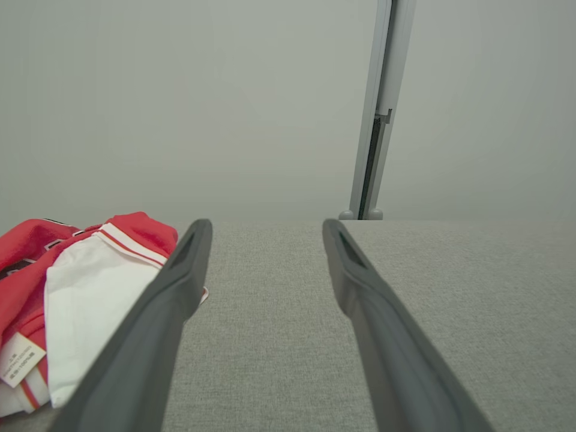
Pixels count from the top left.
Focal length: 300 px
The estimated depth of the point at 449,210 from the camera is 83cm.
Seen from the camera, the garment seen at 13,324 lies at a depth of 20cm.
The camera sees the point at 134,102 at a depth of 62cm.
